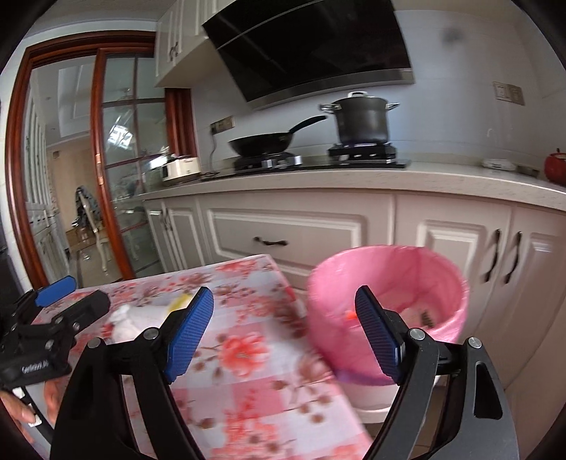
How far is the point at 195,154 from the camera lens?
5.381ft

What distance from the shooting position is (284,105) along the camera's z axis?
1.077m

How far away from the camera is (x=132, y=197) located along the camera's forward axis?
1325 millimetres

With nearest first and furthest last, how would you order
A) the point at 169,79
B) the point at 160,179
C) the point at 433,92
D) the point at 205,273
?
1. the point at 205,273
2. the point at 433,92
3. the point at 169,79
4. the point at 160,179

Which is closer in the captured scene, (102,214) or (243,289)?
(243,289)

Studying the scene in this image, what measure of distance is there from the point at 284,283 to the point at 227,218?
0.427 meters

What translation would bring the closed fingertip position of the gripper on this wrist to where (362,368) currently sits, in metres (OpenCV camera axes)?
(0.089, 0.121, 0.078)

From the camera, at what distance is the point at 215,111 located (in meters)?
1.388

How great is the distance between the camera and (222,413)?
0.176 meters

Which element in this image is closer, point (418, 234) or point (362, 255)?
point (362, 255)

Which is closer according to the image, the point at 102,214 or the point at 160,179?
the point at 102,214

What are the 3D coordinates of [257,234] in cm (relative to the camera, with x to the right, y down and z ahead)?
(-8.8, 0.3, 71.8)

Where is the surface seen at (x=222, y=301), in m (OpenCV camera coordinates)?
(-0.119, 0.130, 0.394)

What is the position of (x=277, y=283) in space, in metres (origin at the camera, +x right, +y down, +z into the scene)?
(-0.013, 0.101, 0.436)

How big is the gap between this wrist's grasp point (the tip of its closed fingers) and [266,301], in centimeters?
27.2

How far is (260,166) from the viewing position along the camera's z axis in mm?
890

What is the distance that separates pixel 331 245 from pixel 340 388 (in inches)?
15.89

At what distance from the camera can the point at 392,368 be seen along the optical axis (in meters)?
0.065

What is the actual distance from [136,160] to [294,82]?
1305mm

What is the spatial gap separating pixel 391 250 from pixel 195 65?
1.568 meters

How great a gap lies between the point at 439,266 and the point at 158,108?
2038 millimetres

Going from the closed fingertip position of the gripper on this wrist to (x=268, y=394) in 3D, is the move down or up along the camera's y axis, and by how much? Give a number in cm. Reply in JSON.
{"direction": "down", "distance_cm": 14.9}

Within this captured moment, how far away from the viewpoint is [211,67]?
3.740ft

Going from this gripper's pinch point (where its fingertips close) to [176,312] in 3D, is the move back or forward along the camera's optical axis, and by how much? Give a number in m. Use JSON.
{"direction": "back", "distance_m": 0.041}

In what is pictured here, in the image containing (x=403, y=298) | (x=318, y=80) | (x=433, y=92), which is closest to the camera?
(x=403, y=298)

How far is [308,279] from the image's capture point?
30.3 centimetres

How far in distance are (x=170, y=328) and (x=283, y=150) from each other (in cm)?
94.2
